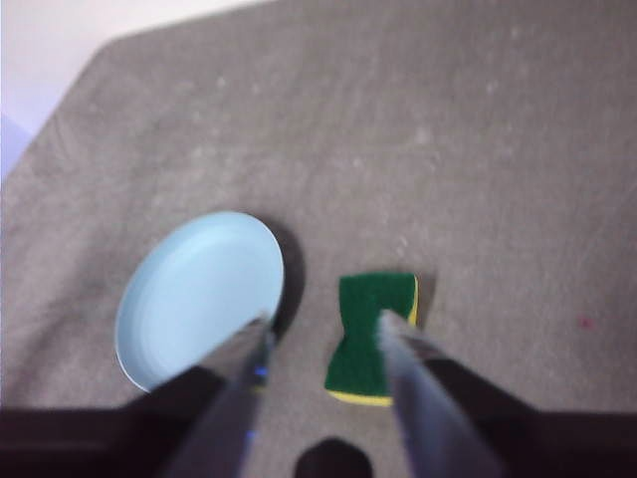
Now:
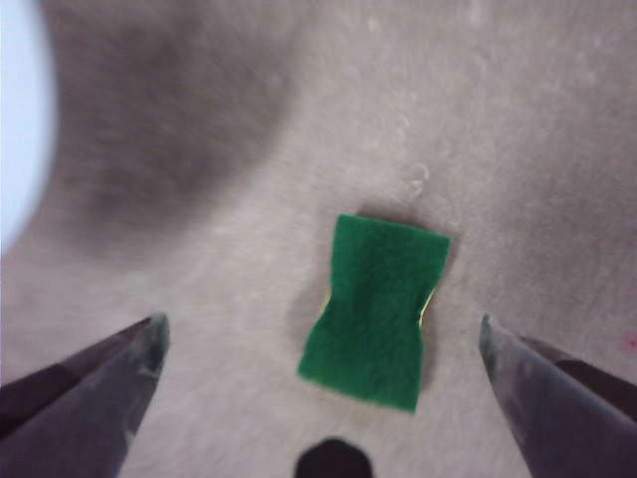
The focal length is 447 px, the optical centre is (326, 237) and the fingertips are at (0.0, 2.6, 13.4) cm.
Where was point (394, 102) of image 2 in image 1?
[376, 204]
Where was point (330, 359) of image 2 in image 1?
[345, 374]
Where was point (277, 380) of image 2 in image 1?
[320, 406]
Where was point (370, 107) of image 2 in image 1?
[362, 211]
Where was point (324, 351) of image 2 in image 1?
[340, 369]
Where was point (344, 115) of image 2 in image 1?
[346, 220]
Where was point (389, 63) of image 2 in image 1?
[370, 182]
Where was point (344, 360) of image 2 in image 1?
[354, 372]
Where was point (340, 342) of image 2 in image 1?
[350, 360]
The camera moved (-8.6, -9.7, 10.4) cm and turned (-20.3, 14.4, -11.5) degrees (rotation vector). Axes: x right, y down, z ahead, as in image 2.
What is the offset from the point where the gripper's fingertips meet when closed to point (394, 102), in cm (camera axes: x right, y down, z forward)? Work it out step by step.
In image 1: (376, 204)
Lens distortion: small
Corrected for the turn = (376, 204) rotated by (20.3, -14.4, 11.5) degrees = (285, 33)
Disparity in x = 285 - 394 = -109 px
Pixels from centre = 285 - 326 = -41 px
Depth = (focal length × move right - pixels from centre × move ahead) / disparity = (447 × (-8.6) - (-41) × 10.4) / (-109) = (-3844.2 - (-426.4)) / (-109) = -3417.8 / (-109) = 31.4 cm
Right of the camera = (x - centre x) × depth / focal length = (394 - 326) × 31.4 / 447 = 4.8 cm
Down from the camera = (y - centre y) × depth / focal length = (102 - 237) × 31.4 / 447 = -9.5 cm
Offset = (right, down, depth) - fingertips = (4.8, -9.5, 31.4) - (0.0, 2.6, 13.4) = (4.8, -12.1, 18.0) cm
Between the fingers? no
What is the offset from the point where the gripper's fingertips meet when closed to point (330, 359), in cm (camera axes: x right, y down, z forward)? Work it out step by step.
In image 1: (345, 374)
Lens distortion: small
Corrected for the turn = (345, 374) rotated by (20.3, -14.4, 11.5) degrees = (221, 203)
Disparity in y = 203 - 359 = -156 px
Pixels from centre = 203 - 237 = -34 px
Depth = (focal length × move down - pixels from centre × move ahead) / disparity = (447 × (-9.7) - (-34) × 10.4) / (-156) = (-4335.9 - (-353.6)) / (-156) = -3982.3 / (-156) = 25.5 cm
Right of the camera = (x - centre x) × depth / focal length = (330 - 326) × 25.5 / 447 = 0.2 cm
Down from the camera = (y - centre y) × depth / focal length = (359 - 237) × 25.5 / 447 = 7.0 cm
Offset = (right, down, depth) - fingertips = (0.2, 7.0, 25.5) - (0.0, 2.6, 13.4) = (0.2, 4.4, 12.1) cm
Between the fingers? no
